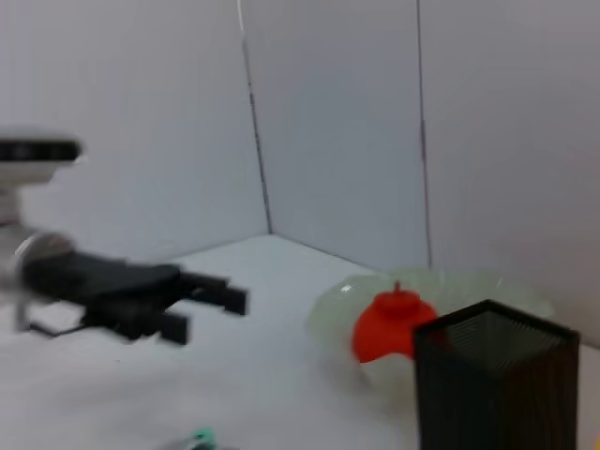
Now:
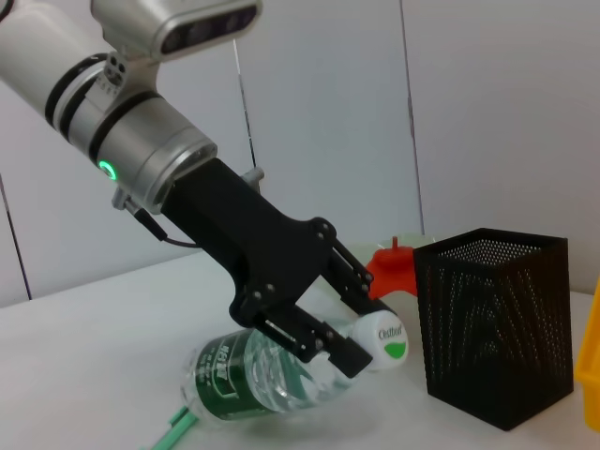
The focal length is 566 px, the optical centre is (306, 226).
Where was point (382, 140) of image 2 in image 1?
[391, 160]
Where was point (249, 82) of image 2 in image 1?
[258, 81]
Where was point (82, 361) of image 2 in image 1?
[69, 393]
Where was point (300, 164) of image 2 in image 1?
[307, 172]
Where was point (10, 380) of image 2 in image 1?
out of view
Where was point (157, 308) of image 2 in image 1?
hidden
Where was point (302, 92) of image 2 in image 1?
[311, 99]
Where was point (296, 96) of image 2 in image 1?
[305, 102]
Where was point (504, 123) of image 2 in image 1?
[521, 161]
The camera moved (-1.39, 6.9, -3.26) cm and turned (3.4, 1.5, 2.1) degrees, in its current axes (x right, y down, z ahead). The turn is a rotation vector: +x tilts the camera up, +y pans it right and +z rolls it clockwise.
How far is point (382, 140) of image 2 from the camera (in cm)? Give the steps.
Same point in image 1: (391, 160)
Lens distortion: small
Corrected for the turn = (391, 160) rotated by (-3.4, -1.5, -2.1) degrees = (374, 191)
Disparity in y = 191 - 140 = 51 px
Pixels from centre = 191 - 226 = -35 px
Depth = (focal length × move down - pixels from centre × move ahead) / disparity = (566 × 6.9 - (-35) × (-3.26)) / 51 = (3905.4 - 114.1) / 51 = 3791.3 / 51 = 74.3 cm
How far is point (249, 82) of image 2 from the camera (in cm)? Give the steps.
Same point in image 1: (258, 81)
Lens distortion: small
Corrected for the turn = (258, 81) rotated by (-3.4, -1.5, -2.1) degrees = (239, 118)
Disparity in y = 118 - 82 = 36 px
Pixels from centre = 118 - 226 = -108 px
Depth = (focal length × move down - pixels from centre × move ahead) / disparity = (566 × 6.9 - (-108) × (-3.26)) / 36 = (3905.4 - 352.08) / 36 = 3553.32 / 36 = 98.7 cm
